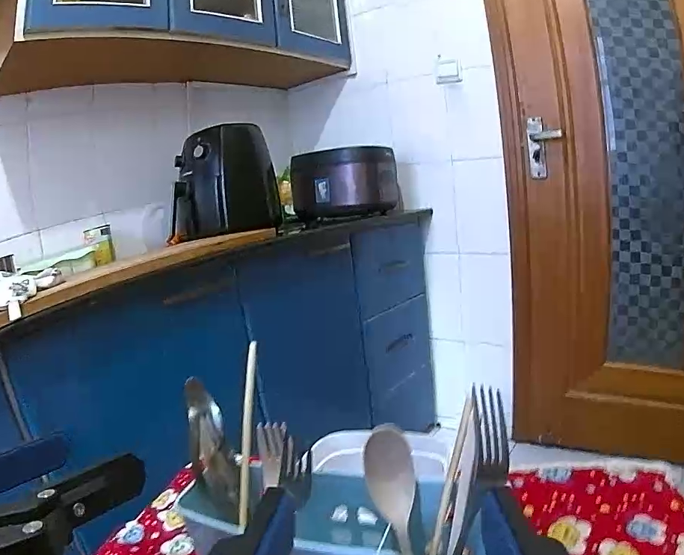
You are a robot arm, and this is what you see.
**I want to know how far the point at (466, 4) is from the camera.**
Approximately 48.8 inches

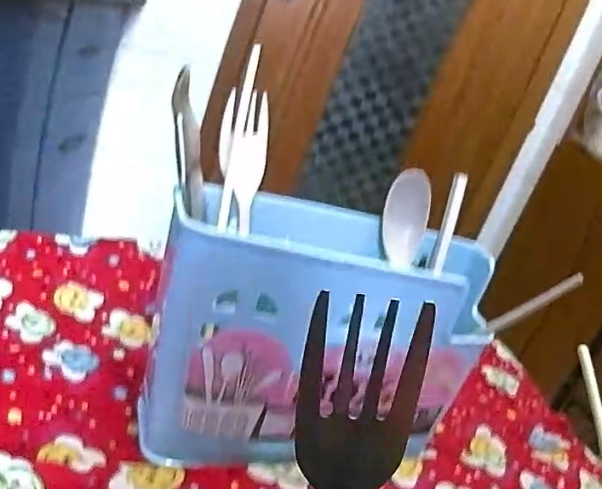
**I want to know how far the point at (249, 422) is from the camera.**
Approximately 10.5 inches

